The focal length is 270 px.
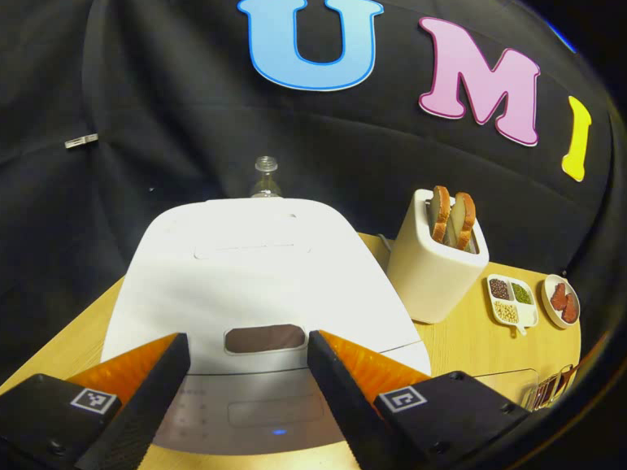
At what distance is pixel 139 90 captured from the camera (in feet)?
1.477

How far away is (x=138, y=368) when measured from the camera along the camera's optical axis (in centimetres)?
8.7

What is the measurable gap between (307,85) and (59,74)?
2.184 ft

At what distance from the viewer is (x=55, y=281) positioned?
48.7 centimetres

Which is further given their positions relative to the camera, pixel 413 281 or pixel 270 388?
pixel 413 281

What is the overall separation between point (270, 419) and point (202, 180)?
0.619 meters

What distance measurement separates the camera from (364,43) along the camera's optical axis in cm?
39.2

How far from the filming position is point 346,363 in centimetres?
11.6

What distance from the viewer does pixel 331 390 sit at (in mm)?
107

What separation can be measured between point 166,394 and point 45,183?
29.16 inches

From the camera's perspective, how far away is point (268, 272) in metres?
0.225

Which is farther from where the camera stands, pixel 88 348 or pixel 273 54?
pixel 273 54

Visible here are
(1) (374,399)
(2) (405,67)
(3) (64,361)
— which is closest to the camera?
(1) (374,399)

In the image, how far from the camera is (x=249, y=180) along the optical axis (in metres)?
0.594

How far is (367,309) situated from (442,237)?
226 millimetres

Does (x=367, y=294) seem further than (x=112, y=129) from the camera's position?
No

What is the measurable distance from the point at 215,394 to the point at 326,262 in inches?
6.38

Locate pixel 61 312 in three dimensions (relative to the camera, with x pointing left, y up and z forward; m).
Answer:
(0.795, -0.317, 0.514)

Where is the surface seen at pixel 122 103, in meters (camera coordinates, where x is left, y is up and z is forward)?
(0.473, 0.402, 0.461)

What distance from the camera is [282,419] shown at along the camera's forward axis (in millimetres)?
118

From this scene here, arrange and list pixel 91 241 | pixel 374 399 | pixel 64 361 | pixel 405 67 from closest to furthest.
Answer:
1. pixel 374 399
2. pixel 64 361
3. pixel 405 67
4. pixel 91 241

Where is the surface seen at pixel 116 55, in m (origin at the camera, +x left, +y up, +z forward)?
(0.464, 0.546, 0.369)

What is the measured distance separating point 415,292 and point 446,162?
0.350 metres
